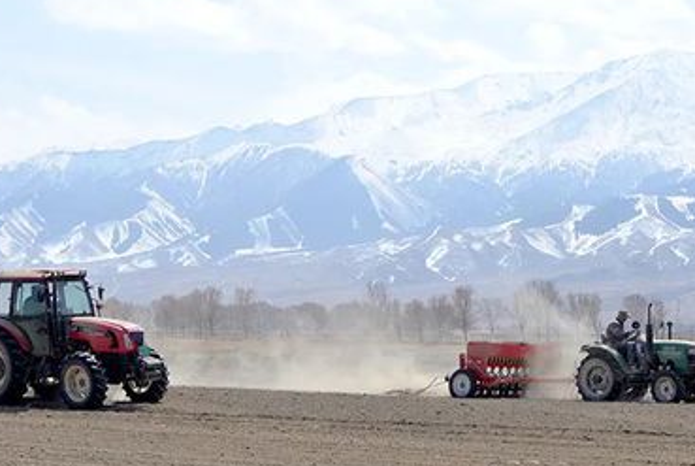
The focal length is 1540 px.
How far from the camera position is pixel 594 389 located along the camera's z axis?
1328 inches

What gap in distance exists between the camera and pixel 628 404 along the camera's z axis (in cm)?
3207

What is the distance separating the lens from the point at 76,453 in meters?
21.1

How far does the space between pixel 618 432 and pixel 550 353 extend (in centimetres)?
1116

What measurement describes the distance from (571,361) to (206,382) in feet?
52.6

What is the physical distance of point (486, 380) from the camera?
1406 inches

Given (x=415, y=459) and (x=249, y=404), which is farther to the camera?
(x=249, y=404)

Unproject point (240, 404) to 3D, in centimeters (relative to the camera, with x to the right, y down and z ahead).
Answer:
(-212, 338, 3039)

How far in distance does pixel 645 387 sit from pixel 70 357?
1329 cm

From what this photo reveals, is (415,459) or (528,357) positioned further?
(528,357)

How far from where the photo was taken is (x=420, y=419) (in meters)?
27.4

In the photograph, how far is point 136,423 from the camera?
84.5 feet

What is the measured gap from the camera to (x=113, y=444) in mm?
22448

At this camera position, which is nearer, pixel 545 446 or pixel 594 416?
pixel 545 446

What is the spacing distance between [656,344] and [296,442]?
1381 cm

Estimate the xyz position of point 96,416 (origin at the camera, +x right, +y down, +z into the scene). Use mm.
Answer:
(-4369, 3187, 26886)

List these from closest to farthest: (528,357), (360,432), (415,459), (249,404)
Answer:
(415,459) → (360,432) → (249,404) → (528,357)

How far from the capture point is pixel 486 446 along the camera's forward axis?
23010 mm

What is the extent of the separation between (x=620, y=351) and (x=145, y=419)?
12138 mm

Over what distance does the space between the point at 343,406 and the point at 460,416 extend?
9.68 ft

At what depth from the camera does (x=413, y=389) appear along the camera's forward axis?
43.3 meters

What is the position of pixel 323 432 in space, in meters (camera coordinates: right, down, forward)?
(-0.39, 3.21, 24.75)

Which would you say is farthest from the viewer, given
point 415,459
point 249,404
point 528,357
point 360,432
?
point 528,357
